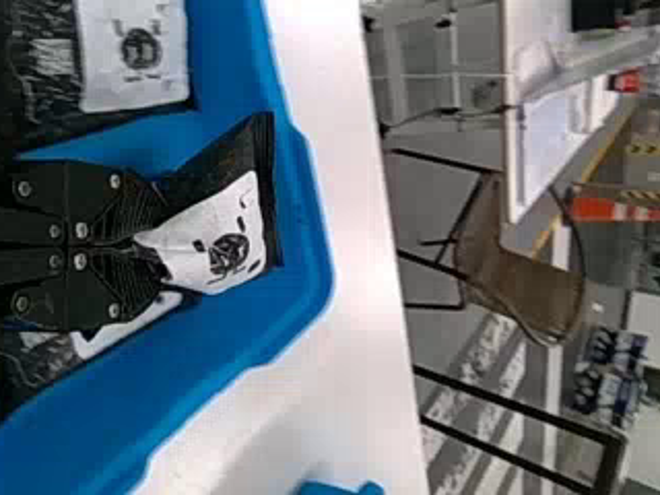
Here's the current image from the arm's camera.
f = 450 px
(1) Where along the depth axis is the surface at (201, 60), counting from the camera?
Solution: around 25.8 centimeters
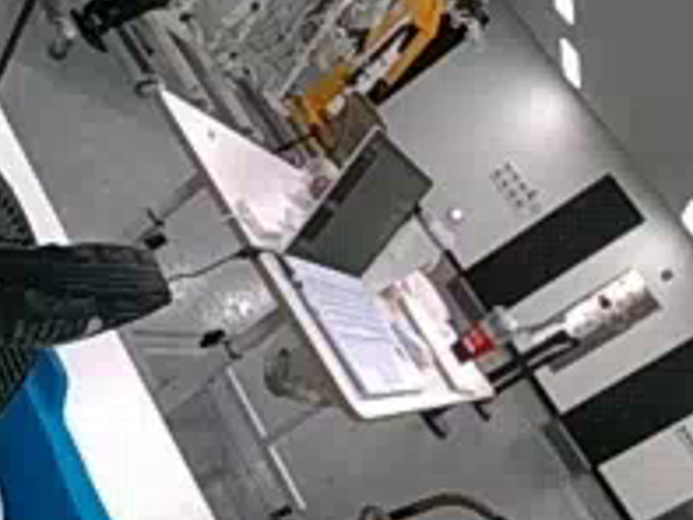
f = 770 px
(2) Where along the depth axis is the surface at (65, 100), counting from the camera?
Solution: around 274.1 centimeters
